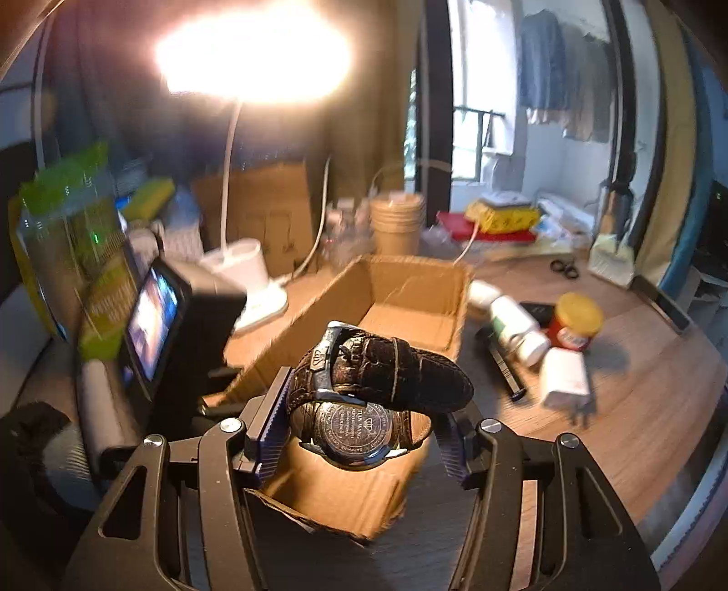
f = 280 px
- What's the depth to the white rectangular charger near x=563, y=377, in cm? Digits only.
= 19.9
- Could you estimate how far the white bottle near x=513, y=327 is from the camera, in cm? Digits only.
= 24.9
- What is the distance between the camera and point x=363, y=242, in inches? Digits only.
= 14.8
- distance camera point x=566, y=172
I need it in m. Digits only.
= 1.807
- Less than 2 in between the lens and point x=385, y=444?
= No.
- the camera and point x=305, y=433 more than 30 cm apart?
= No.
